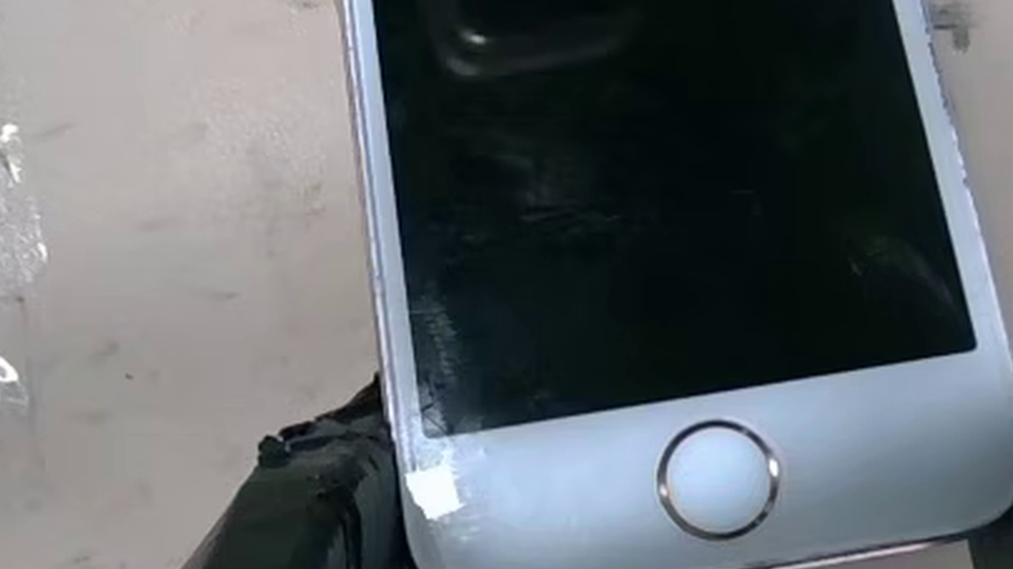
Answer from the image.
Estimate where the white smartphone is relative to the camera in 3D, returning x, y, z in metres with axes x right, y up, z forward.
(0.008, 0.001, 0.087)
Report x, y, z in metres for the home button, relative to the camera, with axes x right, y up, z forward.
(0.011, -0.010, 0.085)
